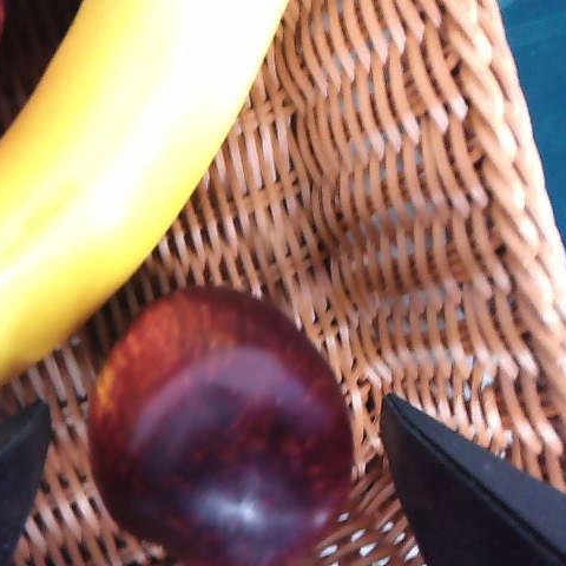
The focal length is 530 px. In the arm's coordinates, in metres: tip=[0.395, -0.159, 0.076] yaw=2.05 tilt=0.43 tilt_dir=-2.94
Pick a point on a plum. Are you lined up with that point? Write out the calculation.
Plum: pixel (223, 428)
Where the gripper would land: (221, 412)
Offset right in the picture ~ -0.002 m
Offset up in the picture ~ 0.001 m
Picture right, in the arm's axes = (cos(yaw), sin(yaw)) = (cos(2.05), sin(2.05)) = (-0.461, 0.887)
Picture up, in the arm's axes = (-sin(yaw), cos(yaw)) = (-0.887, -0.461)
Move = offset right * picture right + offset up * picture up = -0.002 * (-0.461, 0.887) + 0.001 * (-0.887, -0.461) = (0.000, -0.002) m
Target = tip + move = (0.395, -0.159) + (0.000, -0.002) = (0.395, -0.161) m
Length of the move = sqrt(0.000**2 + (-0.002)**2) = 0.002 m
Lined up (within 0.02 m)? 0.002 < 0.02, so yes
